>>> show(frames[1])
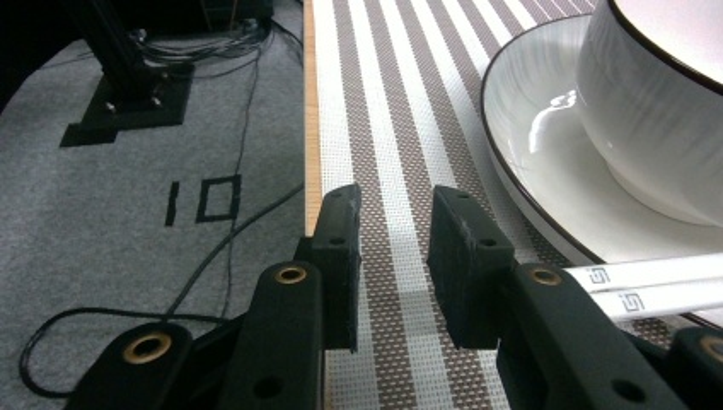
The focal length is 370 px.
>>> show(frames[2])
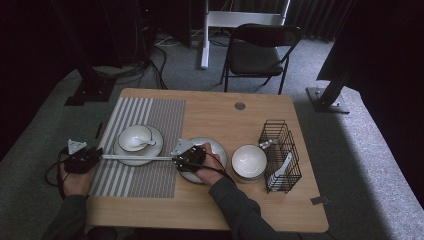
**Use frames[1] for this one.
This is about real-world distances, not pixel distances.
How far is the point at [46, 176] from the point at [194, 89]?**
roughly 48.7 cm

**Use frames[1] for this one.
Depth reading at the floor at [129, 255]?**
roughly 86.8 cm

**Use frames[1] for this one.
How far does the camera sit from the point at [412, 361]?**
roughly 12.1 cm

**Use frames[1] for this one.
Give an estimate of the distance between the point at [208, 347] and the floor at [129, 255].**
roughly 96.3 cm

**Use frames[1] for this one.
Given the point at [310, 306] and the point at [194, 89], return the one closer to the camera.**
the point at [310, 306]

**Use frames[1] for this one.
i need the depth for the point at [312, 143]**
roughly 18.2 cm

